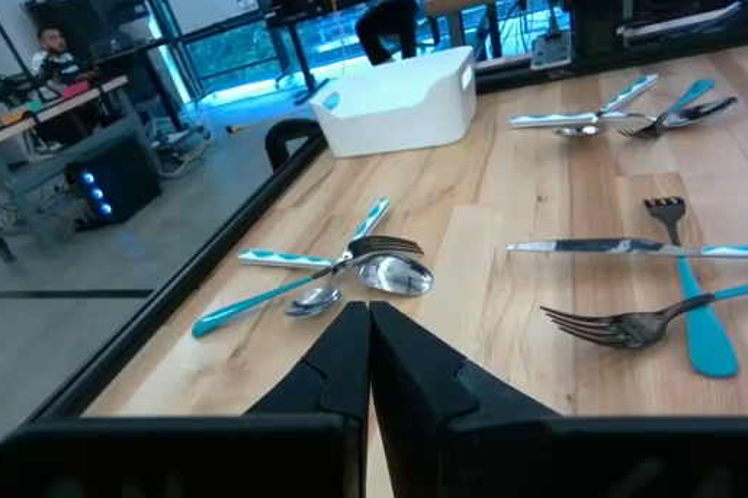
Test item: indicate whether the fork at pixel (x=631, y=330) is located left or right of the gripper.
Right, as far as I can tell.
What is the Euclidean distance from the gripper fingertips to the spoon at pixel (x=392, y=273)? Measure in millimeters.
That's about 259 mm.
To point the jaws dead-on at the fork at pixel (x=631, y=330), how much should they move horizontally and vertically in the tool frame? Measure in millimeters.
The gripper should go 157 mm right and 77 mm down.
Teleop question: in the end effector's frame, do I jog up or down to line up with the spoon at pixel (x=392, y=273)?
It's down in the gripper's frame.
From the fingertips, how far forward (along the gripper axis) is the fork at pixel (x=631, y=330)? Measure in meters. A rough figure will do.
Close to 0.13 m.
